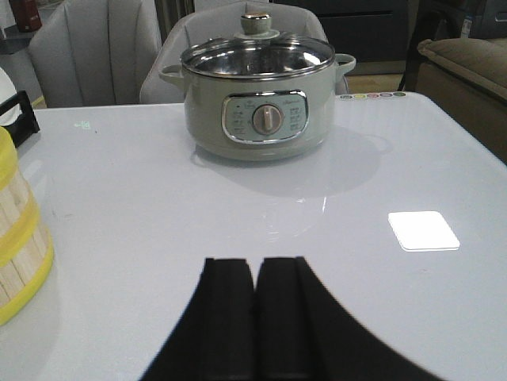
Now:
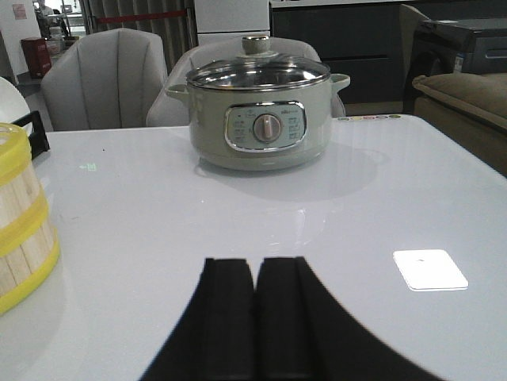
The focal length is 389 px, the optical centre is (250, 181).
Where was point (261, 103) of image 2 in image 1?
[261, 93]
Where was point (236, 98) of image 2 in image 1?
[234, 87]
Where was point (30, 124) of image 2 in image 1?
[17, 106]
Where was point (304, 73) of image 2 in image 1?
[307, 55]
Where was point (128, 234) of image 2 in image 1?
[124, 235]
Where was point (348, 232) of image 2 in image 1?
[350, 235]
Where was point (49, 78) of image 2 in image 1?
[36, 42]
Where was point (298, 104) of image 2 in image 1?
[300, 93]
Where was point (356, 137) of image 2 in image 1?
[359, 119]
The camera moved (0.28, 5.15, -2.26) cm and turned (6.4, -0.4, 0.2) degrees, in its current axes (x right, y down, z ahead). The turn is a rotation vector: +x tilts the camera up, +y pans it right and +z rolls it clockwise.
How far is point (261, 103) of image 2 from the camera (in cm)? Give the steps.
Match in image 1: (261, 93)
Lens distortion: small
With the camera's turn undone = (261, 93) rotated by (-6.4, 0.4, -0.2) degrees = (263, 138)
Disparity in y = 138 - 103 = 35 px
Pixels from centre = 138 - 181 = -43 px
Depth = (focal length × move down - pixels from centre × move ahead) / disparity = (389 × 5.15 - (-43) × (-2.26)) / 35 = (2003.35 - 97.18) / 35 = 1906.17 / 35 = 54.5 cm
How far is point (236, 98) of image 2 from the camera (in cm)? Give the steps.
Match in image 1: (234, 87)
Lens distortion: small
With the camera's turn undone = (234, 87) rotated by (-6.4, 0.4, -0.2) degrees = (237, 132)
Disparity in y = 132 - 98 = 34 px
Pixels from centre = 132 - 181 = -49 px
Depth = (focal length × move down - pixels from centre × move ahead) / disparity = (389 × 5.15 - (-49) × (-2.26)) / 34 = (2003.35 - 110.74) / 34 = 1892.61 / 34 = 55.7 cm
